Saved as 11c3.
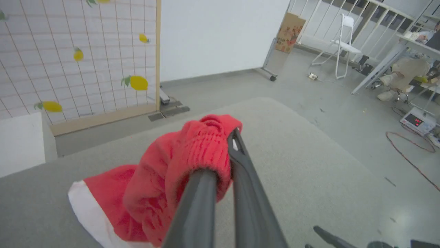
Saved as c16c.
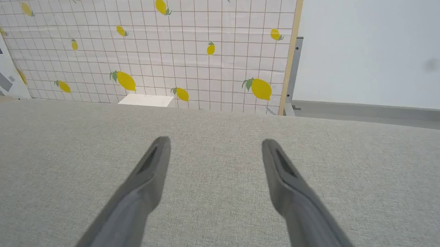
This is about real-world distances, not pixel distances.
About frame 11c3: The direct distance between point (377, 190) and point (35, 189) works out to 719 millimetres.
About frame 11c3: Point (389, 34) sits 2142 millimetres from the camera.
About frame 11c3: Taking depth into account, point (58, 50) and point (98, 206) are 539 millimetres apart.
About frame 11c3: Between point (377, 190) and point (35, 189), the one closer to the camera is point (35, 189).
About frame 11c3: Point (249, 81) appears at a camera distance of 1375 millimetres.
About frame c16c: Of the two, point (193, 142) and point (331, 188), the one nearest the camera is point (331, 188).
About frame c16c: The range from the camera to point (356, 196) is 272 millimetres.
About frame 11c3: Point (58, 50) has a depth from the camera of 503 millimetres.
